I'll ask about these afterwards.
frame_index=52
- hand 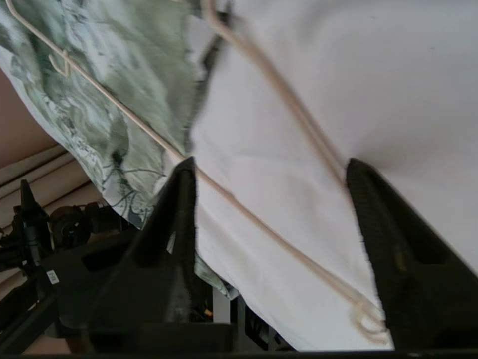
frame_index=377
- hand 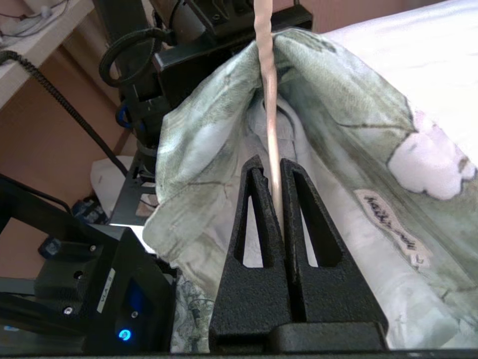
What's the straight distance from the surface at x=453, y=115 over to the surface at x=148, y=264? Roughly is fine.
The distance is about 19 in.
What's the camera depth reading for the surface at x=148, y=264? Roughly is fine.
16 in.
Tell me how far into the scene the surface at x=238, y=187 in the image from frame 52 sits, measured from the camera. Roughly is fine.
Its depth is about 8 in.
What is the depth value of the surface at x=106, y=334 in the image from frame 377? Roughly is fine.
12 in from the camera.
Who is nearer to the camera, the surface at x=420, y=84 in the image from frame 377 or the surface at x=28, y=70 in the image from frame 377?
Pretty sure it's the surface at x=420, y=84 in the image from frame 377.
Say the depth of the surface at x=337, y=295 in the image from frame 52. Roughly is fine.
I'd estimate 8 in.
